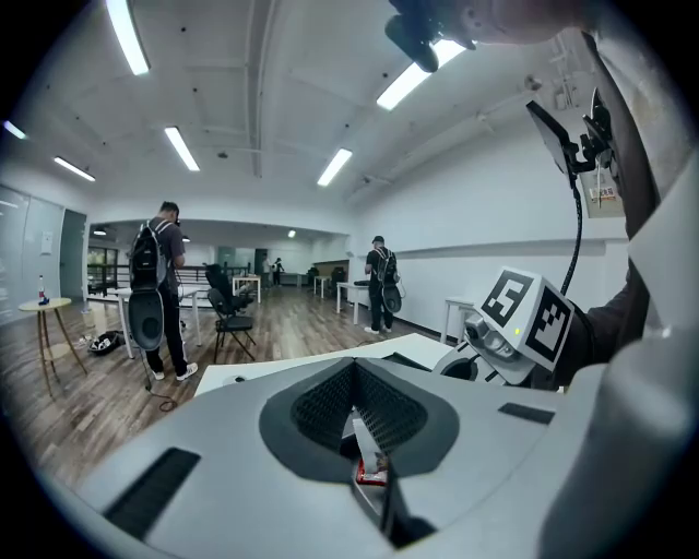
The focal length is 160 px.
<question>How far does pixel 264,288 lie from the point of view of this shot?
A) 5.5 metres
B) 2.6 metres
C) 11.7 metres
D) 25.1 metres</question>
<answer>A</answer>
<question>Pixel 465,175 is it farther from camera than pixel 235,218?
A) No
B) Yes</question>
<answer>A</answer>
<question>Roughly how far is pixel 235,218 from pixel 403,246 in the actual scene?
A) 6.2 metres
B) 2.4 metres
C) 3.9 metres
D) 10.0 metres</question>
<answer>C</answer>
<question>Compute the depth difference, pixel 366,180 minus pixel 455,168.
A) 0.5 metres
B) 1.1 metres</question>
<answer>B</answer>
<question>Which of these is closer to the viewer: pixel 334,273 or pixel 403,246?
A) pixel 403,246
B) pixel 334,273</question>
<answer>A</answer>
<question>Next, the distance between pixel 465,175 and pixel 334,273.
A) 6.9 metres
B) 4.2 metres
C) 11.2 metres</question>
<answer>B</answer>
